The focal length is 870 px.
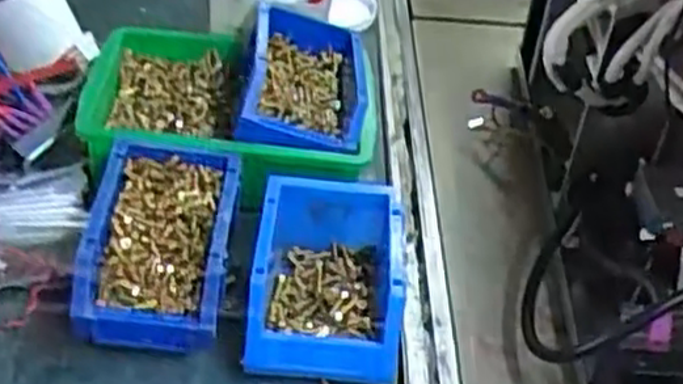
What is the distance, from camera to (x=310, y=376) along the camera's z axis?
2.017 feet

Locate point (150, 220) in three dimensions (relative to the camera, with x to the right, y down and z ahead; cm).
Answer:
(-14.5, 2.2, 66.1)

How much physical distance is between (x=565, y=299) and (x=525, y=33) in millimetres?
519

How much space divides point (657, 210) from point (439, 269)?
0.193m

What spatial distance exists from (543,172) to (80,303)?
46.4cm

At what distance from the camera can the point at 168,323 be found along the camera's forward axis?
0.613 meters

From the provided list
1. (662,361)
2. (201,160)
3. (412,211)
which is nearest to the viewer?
(662,361)

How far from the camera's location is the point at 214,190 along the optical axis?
2.240 ft

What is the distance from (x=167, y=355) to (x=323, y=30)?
1.133ft

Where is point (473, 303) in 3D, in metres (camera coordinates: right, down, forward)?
(0.116, 0.098, 0.762)

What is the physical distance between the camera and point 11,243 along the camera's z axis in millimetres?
696

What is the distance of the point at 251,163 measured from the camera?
718 mm

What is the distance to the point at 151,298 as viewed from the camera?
616 mm

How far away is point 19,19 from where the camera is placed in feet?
2.737

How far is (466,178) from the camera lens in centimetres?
88.4

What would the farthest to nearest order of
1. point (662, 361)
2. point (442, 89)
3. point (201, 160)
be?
point (442, 89) → point (201, 160) → point (662, 361)

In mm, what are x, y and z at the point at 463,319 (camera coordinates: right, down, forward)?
(103, 108, 737)

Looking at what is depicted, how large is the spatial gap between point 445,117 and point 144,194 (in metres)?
0.374

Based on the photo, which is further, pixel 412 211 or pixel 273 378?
pixel 412 211

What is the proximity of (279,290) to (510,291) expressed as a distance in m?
0.212

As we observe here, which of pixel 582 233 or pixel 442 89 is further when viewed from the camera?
pixel 442 89

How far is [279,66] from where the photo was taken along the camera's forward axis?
0.808 metres

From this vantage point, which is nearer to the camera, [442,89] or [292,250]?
[292,250]
